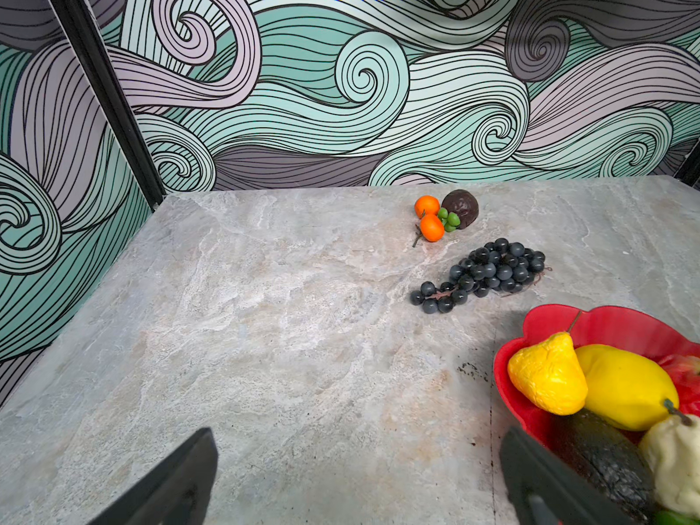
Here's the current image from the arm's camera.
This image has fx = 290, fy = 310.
- Compute the lateral displacement of the yellow pear seen at (544, 369) from the center of the fingertips. In inches, please. Use signs: + is right.
= 6.1
- Quick one: fingertip distance to the dark round fruit seen at (427, 288) in inches?
= 11.4
- how far is the yellow pear seen at (544, 369) in front of gripper along the direction its pointing
In inches, please.
= 4.6
